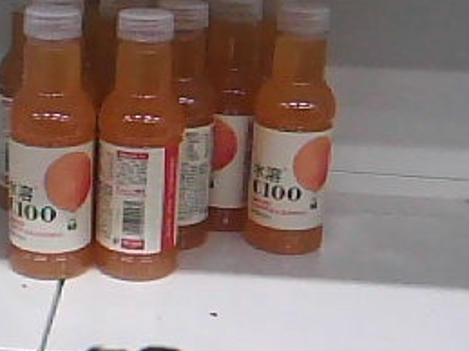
[request] Could you estimate the x, y, z coordinates of the orange juice bottles relative to the camera? I'd like them in centimeters, and the axes are x forward, y left, z up.
[reply] (63.2, -1.1, 3.6)
